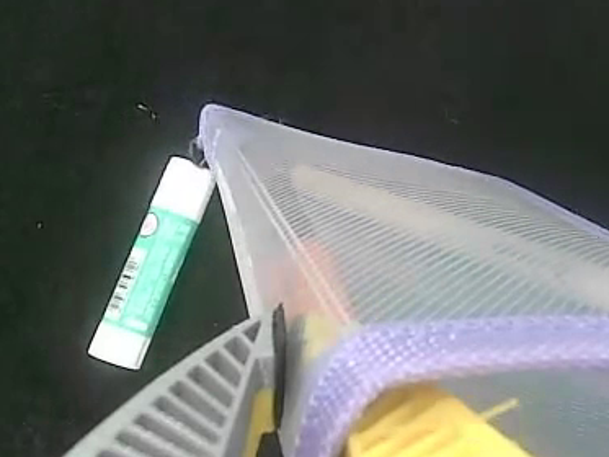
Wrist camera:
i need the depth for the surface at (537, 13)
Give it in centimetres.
34.4 centimetres

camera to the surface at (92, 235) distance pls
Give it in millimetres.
305 millimetres

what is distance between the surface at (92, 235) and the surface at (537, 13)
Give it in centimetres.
22.5 centimetres

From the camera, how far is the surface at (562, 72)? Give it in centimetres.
34.4 centimetres

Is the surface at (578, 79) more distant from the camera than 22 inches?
no

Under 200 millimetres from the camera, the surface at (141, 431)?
yes

